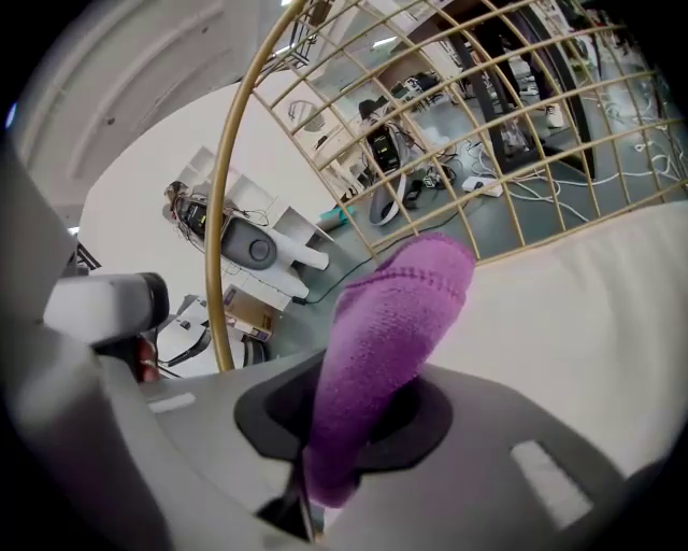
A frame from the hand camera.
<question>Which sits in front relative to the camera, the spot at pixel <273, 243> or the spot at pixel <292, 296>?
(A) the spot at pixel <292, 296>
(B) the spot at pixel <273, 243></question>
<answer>(B)</answer>
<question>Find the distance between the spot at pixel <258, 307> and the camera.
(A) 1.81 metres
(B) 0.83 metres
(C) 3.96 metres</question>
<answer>(A)</answer>
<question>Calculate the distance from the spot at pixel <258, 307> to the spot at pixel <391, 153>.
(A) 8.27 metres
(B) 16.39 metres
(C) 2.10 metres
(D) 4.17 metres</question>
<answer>(C)</answer>
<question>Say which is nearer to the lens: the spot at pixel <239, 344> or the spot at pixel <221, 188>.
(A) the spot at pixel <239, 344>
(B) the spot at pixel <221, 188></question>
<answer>(B)</answer>
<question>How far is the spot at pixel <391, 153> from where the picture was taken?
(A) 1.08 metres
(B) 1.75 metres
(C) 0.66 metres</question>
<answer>(A)</answer>
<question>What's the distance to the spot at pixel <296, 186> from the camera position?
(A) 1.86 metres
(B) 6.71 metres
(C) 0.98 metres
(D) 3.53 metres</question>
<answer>(A)</answer>
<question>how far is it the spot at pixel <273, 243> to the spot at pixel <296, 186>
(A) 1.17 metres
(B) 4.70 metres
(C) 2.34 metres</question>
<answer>(A)</answer>
